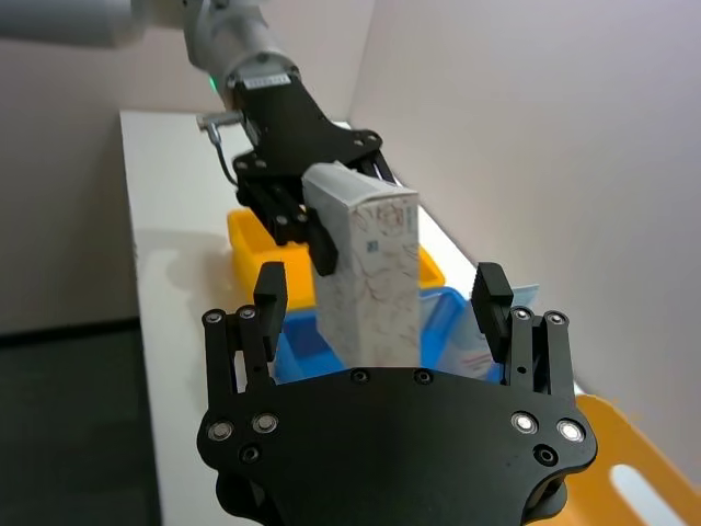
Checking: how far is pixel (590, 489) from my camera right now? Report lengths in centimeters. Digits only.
40.0
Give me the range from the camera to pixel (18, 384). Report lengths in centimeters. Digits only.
110.4
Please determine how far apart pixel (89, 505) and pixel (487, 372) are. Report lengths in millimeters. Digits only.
962
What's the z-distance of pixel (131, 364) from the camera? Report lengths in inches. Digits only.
47.2
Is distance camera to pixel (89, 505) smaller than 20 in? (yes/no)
No.
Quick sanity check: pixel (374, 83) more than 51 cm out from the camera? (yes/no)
Yes.
